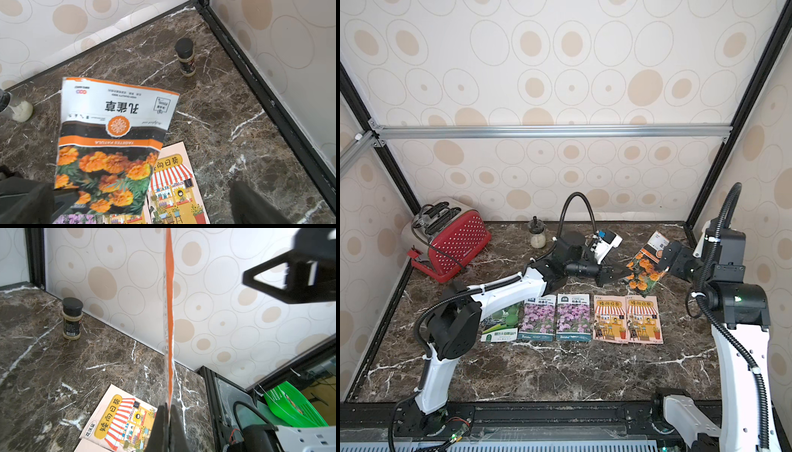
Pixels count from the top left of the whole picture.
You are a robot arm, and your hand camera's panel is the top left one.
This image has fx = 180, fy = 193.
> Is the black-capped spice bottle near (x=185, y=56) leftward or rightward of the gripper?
right
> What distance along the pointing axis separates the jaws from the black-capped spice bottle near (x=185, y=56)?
0.343 meters
